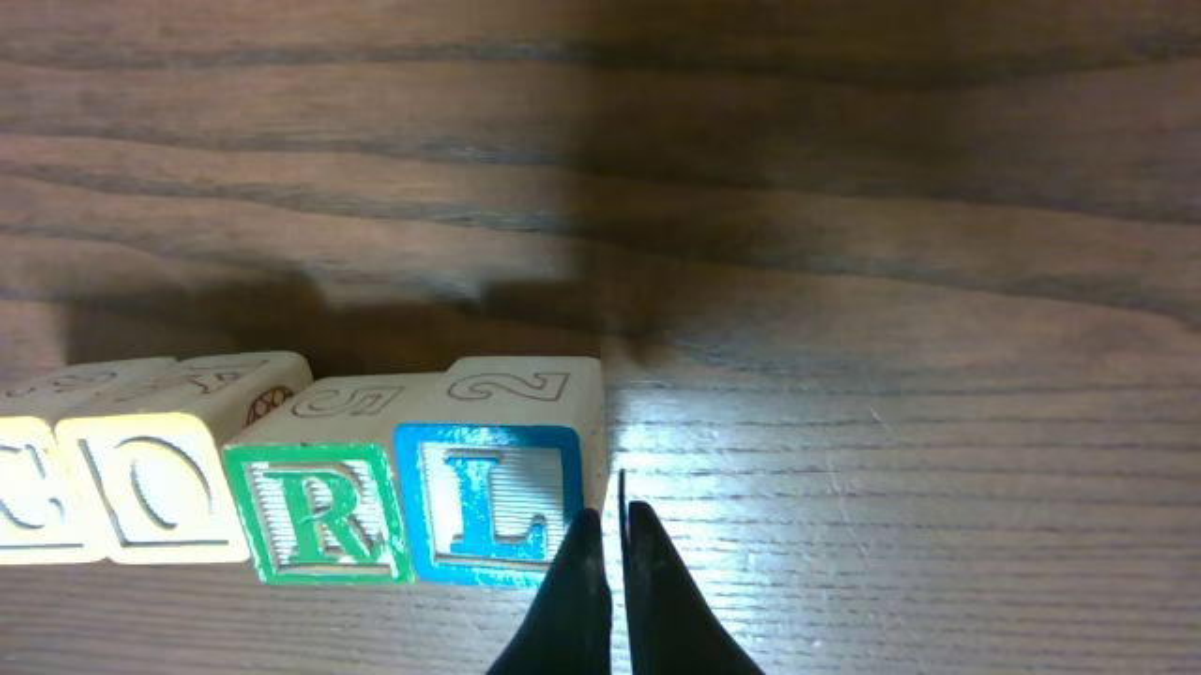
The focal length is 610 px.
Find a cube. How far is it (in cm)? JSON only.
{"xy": [310, 475], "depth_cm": 9.9}
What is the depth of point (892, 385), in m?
0.11
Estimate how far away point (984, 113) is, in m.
0.10
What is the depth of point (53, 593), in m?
0.16
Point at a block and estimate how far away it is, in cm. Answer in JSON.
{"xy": [143, 437], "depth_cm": 10.2}
